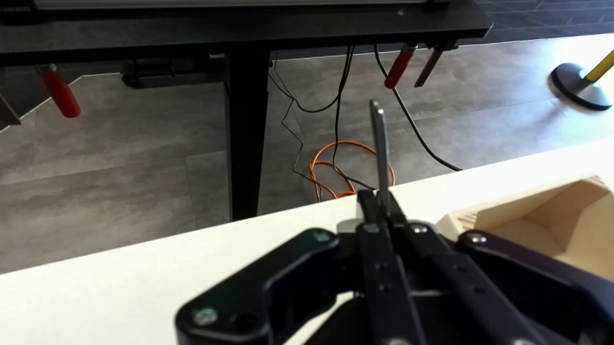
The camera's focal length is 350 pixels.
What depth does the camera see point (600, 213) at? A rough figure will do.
I'd say 22 cm.
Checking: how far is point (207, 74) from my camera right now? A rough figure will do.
It's about 148 cm away.
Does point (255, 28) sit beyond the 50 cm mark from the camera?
no
